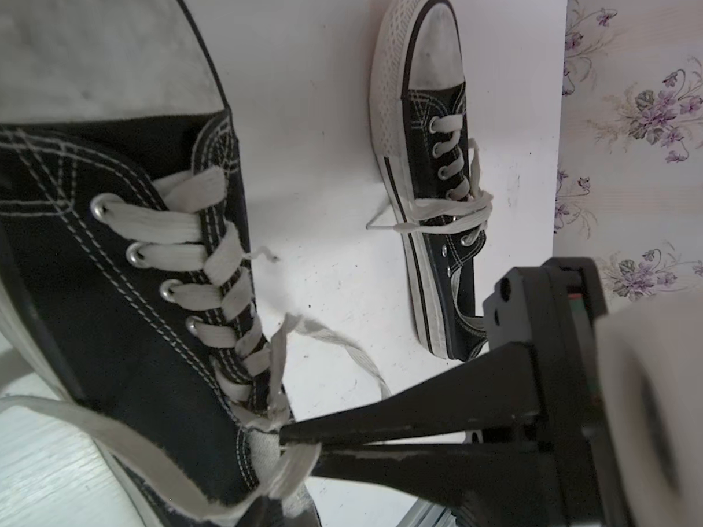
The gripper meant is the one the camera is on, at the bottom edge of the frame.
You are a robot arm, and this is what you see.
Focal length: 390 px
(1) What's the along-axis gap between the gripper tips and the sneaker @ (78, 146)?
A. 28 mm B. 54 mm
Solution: B
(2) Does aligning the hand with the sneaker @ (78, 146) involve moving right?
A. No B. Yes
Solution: A
